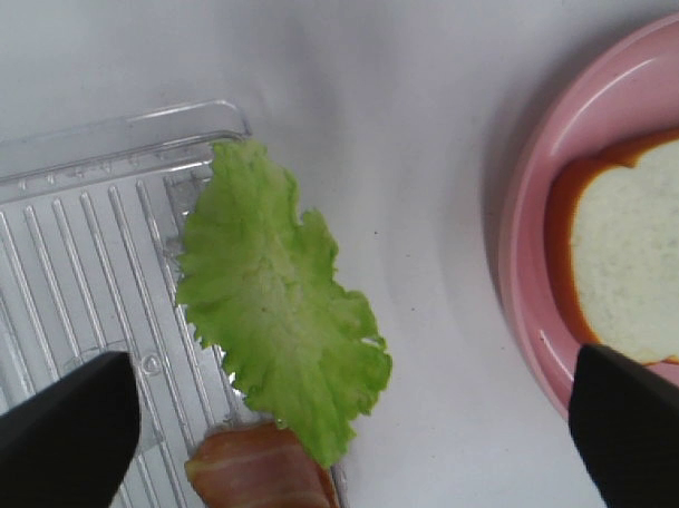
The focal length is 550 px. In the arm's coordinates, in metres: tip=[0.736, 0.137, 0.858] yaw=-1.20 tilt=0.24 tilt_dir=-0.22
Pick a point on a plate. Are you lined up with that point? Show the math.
Plate: pixel (650, 84)
Spot straight below the gripper: (332, 326)
Error right in the picture ~ 0.149 m
Error up in the picture ~ 0.083 m
Picture right, in the arm's axes = (cos(yaw), sin(yaw)) = (cos(-1.20), sin(-1.20)) = (0.362, -0.932)
Picture up, in the arm's axes = (-sin(yaw), cos(yaw)) = (0.932, 0.362)
Move = error right * picture right + error up * picture up = 0.149 * (0.362, -0.932) + 0.083 * (0.932, 0.362) = (0.131, -0.109) m
Target = tip + move = (0.736, 0.137) + (0.131, -0.109) = (0.867, 0.028) m
Distance to move = sqrt(0.131**2 + (-0.109)**2) = 0.170 m
Lined up (within 0.02 m)? 0.170 >= 0.02, so no
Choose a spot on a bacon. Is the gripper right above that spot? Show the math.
Bacon: pixel (253, 474)
Spot straight below the gripper: (332, 326)
Error right in the picture ~ -0.026 m
Error up in the picture ~ -0.091 m
Picture right, in the arm's axes = (cos(yaw), sin(yaw)) = (cos(-1.20), sin(-1.20)) = (0.362, -0.932)
Picture up, in the arm's axes = (-sin(yaw), cos(yaw)) = (0.932, 0.362)
Move = error right * picture right + error up * picture up = -0.026 * (0.362, -0.932) + (-0.091) * (0.932, 0.362) = (-0.094, -0.009) m
Target = tip + move = (0.736, 0.137) + (-0.094, -0.009) = (0.642, 0.128) m
Distance to move = sqrt((-0.094)**2 + (-0.009)**2) = 0.094 m
Lined up (within 0.02 m)? 0.094 >= 0.02, so no
